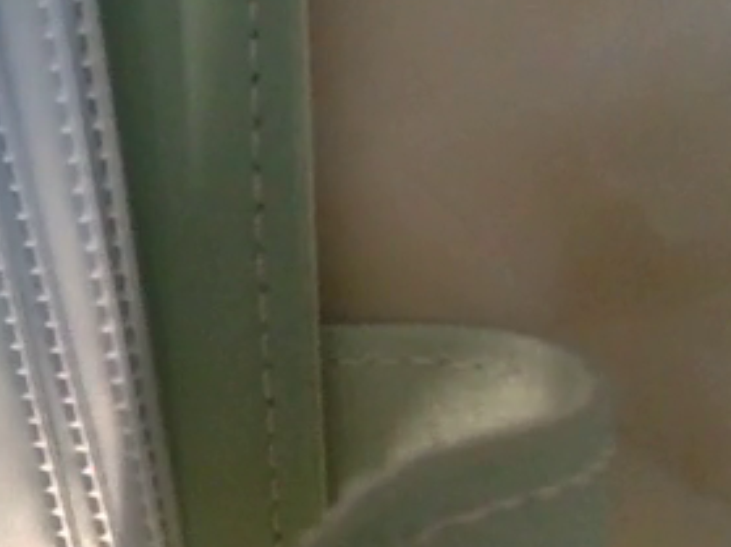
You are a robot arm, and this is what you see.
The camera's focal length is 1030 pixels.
how far away is the point at [674, 64] from the camera in this shot
Use centimetres. A rough figure will do.
Around 7 cm
Estimate the camera's range to the point at [336, 113]. Use centimetres. A rough figure will do.
Around 8 cm
So how far away from us is the point at [27, 357] in this picture? Use centimetres. A rough figure will do.
Around 8 cm
